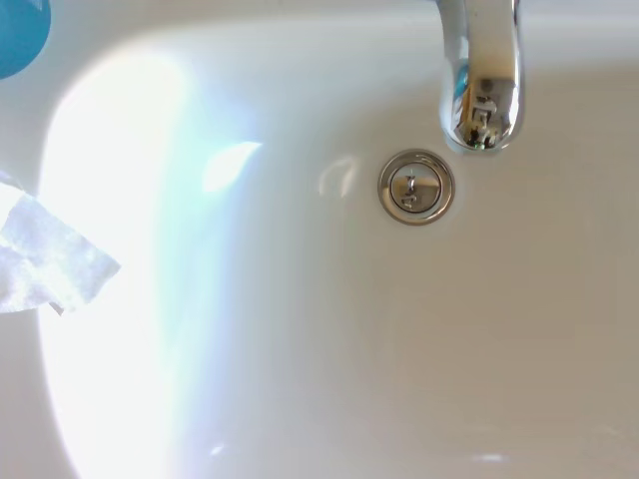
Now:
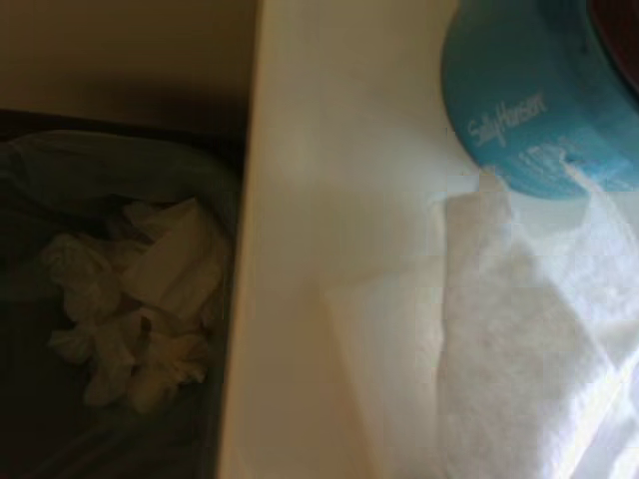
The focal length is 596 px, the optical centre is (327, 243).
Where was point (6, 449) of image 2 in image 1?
out of view
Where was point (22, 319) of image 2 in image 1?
out of view
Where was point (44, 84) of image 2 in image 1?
out of view
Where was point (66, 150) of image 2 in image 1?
out of view
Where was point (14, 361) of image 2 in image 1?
out of view
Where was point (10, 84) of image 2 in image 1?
out of view
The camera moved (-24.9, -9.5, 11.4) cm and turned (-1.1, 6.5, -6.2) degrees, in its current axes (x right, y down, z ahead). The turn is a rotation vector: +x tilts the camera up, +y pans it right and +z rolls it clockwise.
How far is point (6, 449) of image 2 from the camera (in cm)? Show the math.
Same point in image 1: out of view, so can't triangulate
Depth ≈ 61.3 cm
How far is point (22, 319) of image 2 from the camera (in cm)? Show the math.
Same point in image 1: out of view, so can't triangulate
Depth ≈ 66.4 cm
